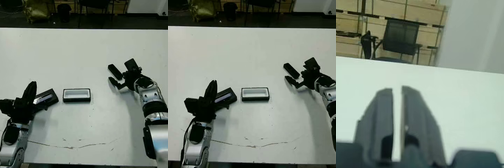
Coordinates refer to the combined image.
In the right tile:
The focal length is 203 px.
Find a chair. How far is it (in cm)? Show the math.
Pixel: (397, 39)
Edges: (361, 38), (415, 42)
Size in the image = √((415 − 361)² + (42 − 38)²) = 54 px
True size ≈ 62.0 cm
Distance from the camera = focal length × true size / size in the image = 203 × 62.0 / 54 = 233.1 cm
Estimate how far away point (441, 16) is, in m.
2.585
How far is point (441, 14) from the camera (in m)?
2.579
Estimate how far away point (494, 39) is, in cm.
253.9
